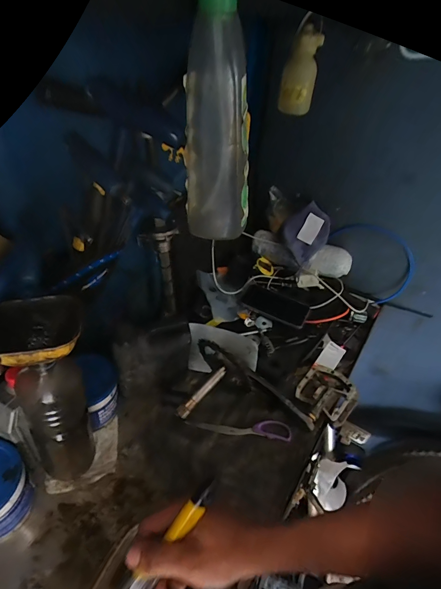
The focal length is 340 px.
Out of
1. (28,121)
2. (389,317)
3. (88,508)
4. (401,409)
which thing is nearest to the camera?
(28,121)

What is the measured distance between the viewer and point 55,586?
0.45 m

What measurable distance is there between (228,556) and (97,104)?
0.47 metres

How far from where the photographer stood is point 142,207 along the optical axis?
50.0cm

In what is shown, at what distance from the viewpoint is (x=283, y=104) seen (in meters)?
0.44

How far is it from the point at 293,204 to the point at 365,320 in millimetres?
349

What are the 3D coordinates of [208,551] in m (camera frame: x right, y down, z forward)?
(-0.012, 0.249, 0.331)

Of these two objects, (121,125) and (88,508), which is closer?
(121,125)

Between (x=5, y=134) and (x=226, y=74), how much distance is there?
262 millimetres

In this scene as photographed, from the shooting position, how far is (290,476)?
1.827 ft

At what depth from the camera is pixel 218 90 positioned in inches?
10.72

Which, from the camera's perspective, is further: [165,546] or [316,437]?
[316,437]

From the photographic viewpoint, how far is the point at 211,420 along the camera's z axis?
25.16 inches

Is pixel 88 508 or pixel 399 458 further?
pixel 399 458

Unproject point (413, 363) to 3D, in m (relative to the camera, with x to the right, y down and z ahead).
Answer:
(0.529, 0.188, 0.932)

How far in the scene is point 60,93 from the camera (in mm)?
353

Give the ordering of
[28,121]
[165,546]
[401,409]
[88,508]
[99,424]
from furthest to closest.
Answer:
[401,409]
[99,424]
[88,508]
[28,121]
[165,546]

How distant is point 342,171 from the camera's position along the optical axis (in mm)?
728

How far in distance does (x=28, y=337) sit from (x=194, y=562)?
0.959ft

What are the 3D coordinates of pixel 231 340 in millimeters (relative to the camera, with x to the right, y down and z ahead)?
(22, 94, 686)

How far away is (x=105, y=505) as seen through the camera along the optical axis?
0.52 metres

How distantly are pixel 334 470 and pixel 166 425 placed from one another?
701mm

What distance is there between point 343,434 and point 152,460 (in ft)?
2.76
